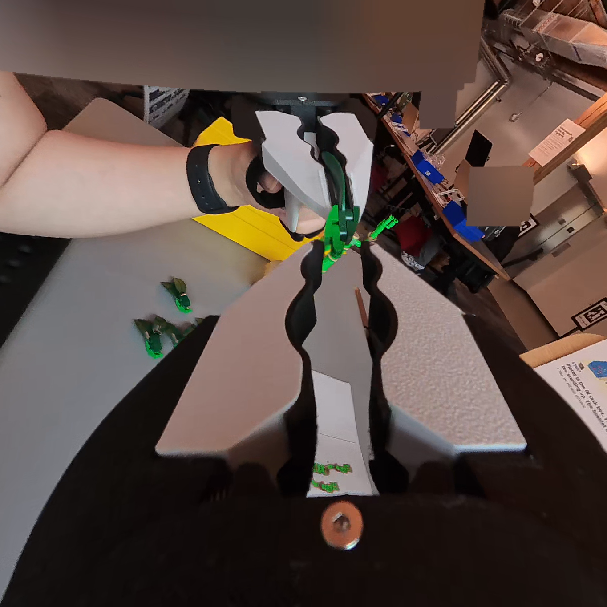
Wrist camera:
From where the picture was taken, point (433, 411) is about 3 inches away.
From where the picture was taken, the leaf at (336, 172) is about 6 inches away.
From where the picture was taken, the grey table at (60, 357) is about 14 inches away.
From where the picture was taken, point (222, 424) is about 3 inches away.
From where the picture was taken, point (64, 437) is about 13 inches away.
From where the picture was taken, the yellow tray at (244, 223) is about 24 inches away.
